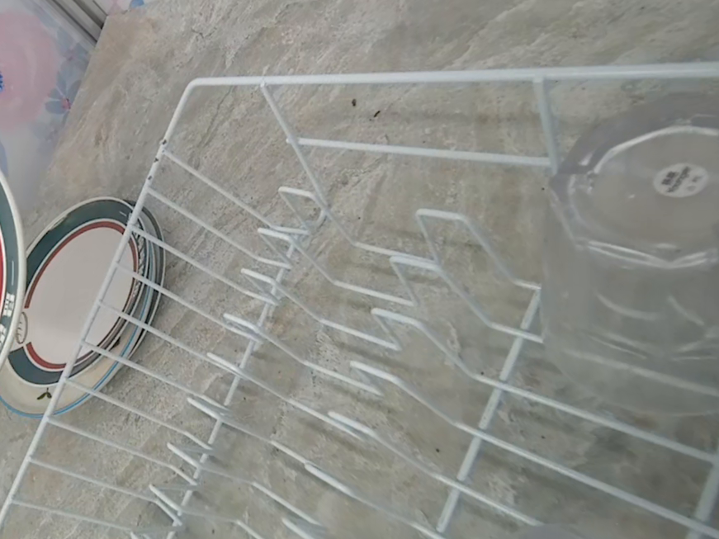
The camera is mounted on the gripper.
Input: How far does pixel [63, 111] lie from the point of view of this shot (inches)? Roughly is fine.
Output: 27 inches
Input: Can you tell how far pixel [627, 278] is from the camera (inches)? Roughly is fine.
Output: 9 inches
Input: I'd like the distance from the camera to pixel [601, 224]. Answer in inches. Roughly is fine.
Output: 9 inches
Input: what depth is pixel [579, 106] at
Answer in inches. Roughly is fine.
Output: 15 inches
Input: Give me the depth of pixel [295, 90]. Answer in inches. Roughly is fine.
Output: 19 inches
